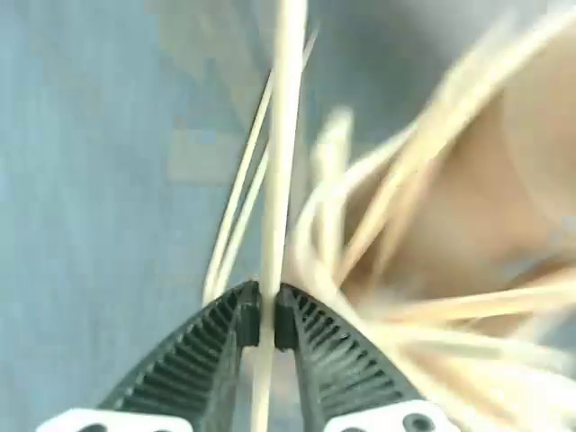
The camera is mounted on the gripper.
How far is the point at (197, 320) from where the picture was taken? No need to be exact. about 105mm
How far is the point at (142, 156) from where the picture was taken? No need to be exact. about 293mm
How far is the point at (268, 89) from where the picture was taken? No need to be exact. about 334mm
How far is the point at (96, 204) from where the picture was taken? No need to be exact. about 276mm
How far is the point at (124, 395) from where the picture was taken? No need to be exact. about 80mm
